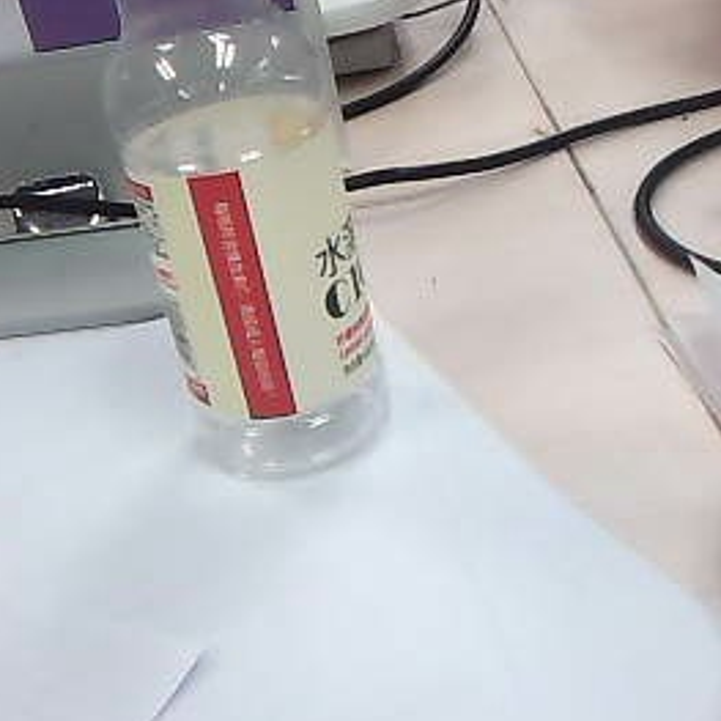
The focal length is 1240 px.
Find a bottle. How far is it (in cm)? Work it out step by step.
Position in the image: (223, 113)
Edges: (125, 159), (335, 97)
Apparent size = sqrt((335 - 125)^2 + (159 - 97)^2) = 219 px
Actual size ≈ 6.4 cm
Distance from the camera = focal length * actual size / apparent size = 1240 * 6.4 / 219 = 36.2 cm
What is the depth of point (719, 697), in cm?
29.1
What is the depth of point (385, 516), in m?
0.370
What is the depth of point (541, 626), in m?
0.320
